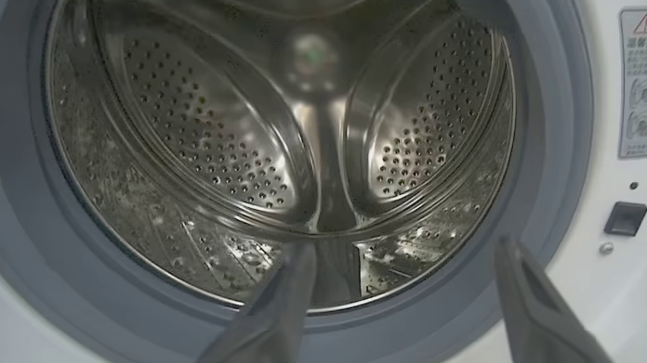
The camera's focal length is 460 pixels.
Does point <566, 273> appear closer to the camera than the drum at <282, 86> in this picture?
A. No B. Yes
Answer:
B
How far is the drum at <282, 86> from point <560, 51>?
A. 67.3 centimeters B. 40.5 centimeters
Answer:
B
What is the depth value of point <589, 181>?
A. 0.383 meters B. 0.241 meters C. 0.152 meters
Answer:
B
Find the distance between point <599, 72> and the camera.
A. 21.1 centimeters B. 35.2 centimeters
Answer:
A
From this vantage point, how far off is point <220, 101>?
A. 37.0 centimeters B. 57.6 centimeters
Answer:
B
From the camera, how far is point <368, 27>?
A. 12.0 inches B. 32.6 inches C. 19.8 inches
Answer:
C
